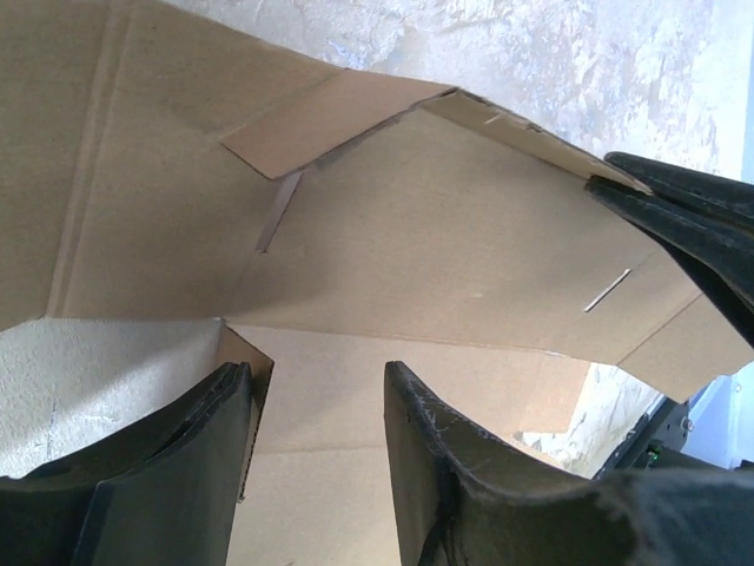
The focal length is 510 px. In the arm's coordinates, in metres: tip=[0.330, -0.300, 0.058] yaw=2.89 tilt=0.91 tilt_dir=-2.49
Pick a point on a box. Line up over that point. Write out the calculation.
Box: at (120, 165)
Spot straight below the gripper: (248, 343)
Error right in the image ≈ -0.044 m
Error up in the image ≈ 0.058 m
Image right, in the arm's axes = (cos(yaw), sin(yaw)) = (cos(2.89), sin(2.89)) = (-0.969, 0.249)
Image up, in the arm's axes = (-sin(yaw), cos(yaw)) = (-0.249, -0.969)
Move = error right * image right + error up * image up = -0.044 * (-0.969, 0.249) + 0.058 * (-0.249, -0.969) = (0.028, -0.067) m
Target = tip + move = (0.330, -0.300) + (0.028, -0.067) = (0.358, -0.367) m
Distance to move = sqrt(0.028^2 + (-0.067)^2) = 0.073 m
Already lined up (within 0.02 m)? 0.073 >= 0.02, so no
